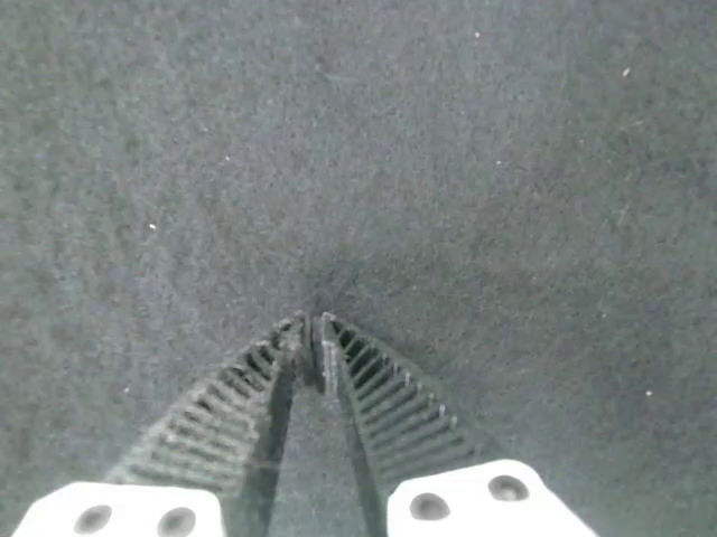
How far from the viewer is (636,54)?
0.121m

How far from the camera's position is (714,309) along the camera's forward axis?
5.23 inches

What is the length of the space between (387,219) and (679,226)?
74 millimetres

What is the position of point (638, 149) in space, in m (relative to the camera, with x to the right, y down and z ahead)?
(0.070, -0.027, 0.125)

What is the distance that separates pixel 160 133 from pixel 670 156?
0.125 metres

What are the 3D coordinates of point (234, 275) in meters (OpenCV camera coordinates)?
(-0.030, 0.004, 0.130)

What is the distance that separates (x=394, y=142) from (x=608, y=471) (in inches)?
4.22

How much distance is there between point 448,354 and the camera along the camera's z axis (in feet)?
0.439

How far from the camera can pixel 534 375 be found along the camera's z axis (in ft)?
0.444

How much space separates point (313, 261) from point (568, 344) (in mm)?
70

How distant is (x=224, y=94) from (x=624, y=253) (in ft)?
0.350

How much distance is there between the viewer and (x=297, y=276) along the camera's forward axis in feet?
0.426

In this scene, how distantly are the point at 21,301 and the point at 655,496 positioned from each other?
0.178 meters

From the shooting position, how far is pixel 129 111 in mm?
122

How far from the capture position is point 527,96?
4.83 inches

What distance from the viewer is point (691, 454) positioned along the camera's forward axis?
14.0 cm

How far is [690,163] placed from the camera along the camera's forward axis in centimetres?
12.6

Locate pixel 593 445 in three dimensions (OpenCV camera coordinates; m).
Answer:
(0.066, 0.050, 0.139)
